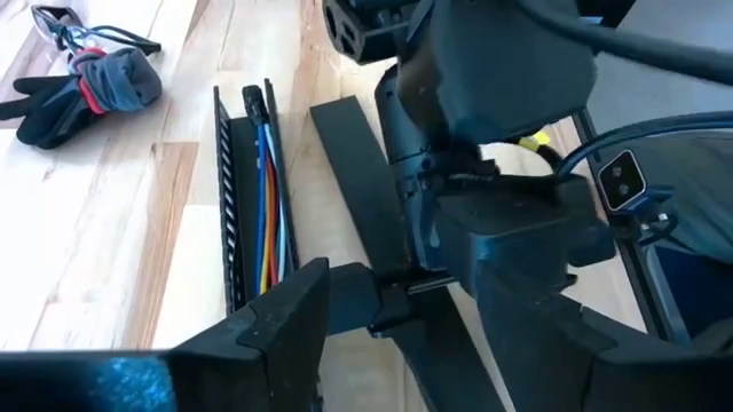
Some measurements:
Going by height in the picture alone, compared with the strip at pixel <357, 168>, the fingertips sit lower.
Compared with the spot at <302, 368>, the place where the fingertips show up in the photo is higher.
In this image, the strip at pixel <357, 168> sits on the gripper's left.
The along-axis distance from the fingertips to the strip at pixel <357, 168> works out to 242 mm.
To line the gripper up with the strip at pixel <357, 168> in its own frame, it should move 22 mm to the left and 27 mm down.
